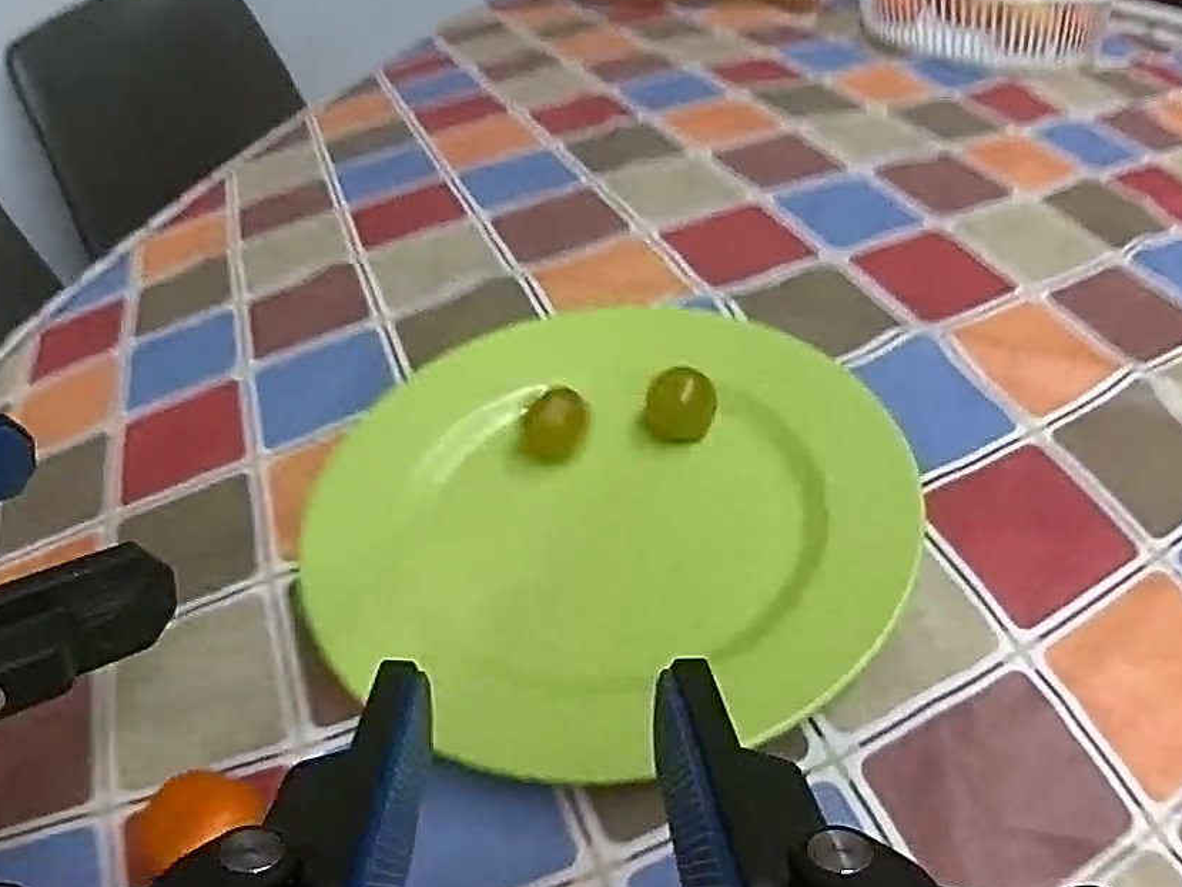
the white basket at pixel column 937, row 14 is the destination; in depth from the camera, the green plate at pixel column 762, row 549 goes farther
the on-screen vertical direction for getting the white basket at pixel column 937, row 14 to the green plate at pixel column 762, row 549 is down
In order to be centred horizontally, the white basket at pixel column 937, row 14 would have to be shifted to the left.
